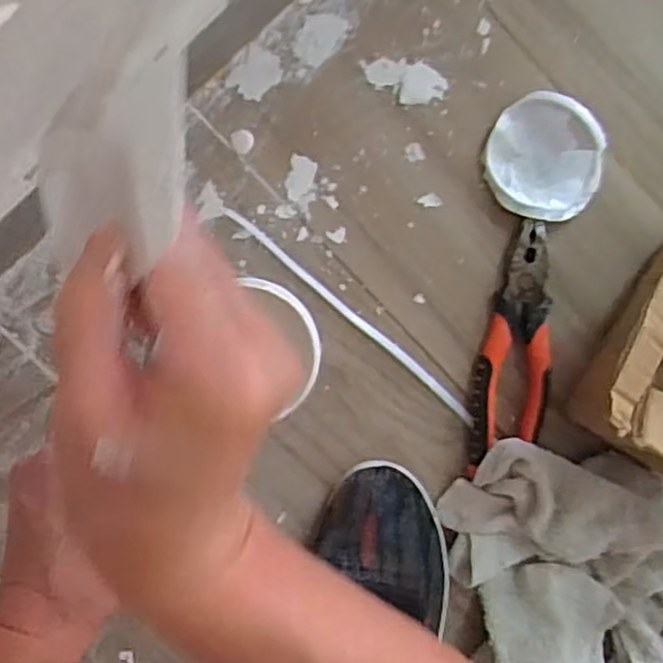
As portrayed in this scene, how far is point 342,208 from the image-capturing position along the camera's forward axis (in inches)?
21.03

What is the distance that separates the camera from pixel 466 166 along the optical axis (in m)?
0.53

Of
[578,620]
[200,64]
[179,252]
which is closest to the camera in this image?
[179,252]

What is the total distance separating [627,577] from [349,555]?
204 mm

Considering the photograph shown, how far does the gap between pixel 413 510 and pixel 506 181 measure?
243mm

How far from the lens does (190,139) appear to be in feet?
1.71

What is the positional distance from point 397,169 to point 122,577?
371 millimetres

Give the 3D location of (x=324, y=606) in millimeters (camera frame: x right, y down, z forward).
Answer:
(-2, 95, 260)

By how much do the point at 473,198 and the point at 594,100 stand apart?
114mm

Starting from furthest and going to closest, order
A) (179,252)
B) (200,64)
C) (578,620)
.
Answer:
(578,620), (200,64), (179,252)

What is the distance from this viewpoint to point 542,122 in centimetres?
52.0

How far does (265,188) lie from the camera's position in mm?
526

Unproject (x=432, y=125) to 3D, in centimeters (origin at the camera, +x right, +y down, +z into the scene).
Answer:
(7.1, -14.6, 53.0)

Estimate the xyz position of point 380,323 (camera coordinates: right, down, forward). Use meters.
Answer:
(0.036, -0.006, 0.544)

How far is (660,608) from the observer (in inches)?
21.68

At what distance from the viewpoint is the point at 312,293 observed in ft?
1.75

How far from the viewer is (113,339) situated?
22.5cm

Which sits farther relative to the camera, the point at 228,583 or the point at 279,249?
the point at 279,249

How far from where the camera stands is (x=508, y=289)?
1.761 ft

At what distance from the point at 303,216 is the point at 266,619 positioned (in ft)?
1.09

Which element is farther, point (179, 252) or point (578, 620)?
point (578, 620)

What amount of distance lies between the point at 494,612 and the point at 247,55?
432 mm

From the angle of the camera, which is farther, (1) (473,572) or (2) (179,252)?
(1) (473,572)
